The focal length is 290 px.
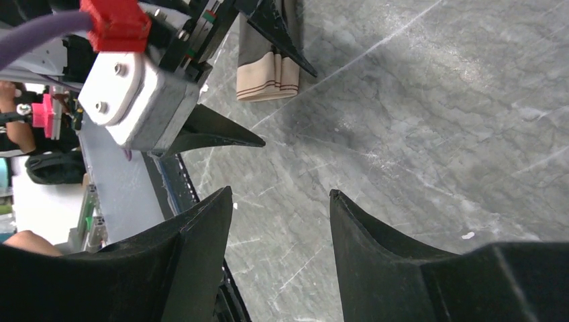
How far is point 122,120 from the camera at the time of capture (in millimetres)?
127

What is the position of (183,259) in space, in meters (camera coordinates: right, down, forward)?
(-0.031, 0.029, 0.085)

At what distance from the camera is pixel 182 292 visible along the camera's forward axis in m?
0.084

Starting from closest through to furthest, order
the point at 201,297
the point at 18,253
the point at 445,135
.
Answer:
the point at 18,253, the point at 201,297, the point at 445,135

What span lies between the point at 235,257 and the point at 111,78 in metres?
0.303

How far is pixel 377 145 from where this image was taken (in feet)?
0.773

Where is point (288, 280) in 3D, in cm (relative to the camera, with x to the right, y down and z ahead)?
(-0.2, 13.1, 31.4)

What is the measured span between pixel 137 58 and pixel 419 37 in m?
0.186

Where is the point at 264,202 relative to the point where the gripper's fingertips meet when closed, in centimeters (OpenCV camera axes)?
(-2.4, 3.1, 18.8)

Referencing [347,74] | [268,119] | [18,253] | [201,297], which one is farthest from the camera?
[268,119]

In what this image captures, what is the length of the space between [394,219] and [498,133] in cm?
9.3

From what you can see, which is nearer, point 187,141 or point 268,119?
point 187,141

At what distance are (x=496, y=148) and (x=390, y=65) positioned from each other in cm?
9.5

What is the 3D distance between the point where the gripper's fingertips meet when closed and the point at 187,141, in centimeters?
10.5

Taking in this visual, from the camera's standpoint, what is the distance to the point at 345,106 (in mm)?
255

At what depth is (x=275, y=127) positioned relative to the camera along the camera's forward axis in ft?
1.046

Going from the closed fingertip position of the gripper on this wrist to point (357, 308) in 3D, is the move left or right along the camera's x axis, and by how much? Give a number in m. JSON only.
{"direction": "right", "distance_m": 0.026}

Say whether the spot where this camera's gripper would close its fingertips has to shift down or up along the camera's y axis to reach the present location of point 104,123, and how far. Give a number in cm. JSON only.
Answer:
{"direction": "up", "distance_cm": 3.5}

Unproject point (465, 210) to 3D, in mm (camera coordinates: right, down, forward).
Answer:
(117, 34, 192)

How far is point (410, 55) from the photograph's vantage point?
0.214m

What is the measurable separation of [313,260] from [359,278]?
215 mm

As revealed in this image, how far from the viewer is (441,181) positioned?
0.663 ft

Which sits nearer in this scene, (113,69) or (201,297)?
(201,297)

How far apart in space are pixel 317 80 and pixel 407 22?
0.298 ft

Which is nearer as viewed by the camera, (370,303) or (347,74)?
(370,303)

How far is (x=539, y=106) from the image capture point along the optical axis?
6.46 inches

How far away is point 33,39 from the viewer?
9.4cm
